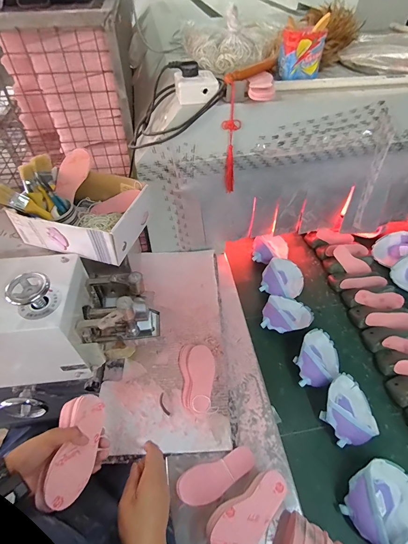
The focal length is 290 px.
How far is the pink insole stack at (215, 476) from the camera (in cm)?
55.7
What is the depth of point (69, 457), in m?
0.45
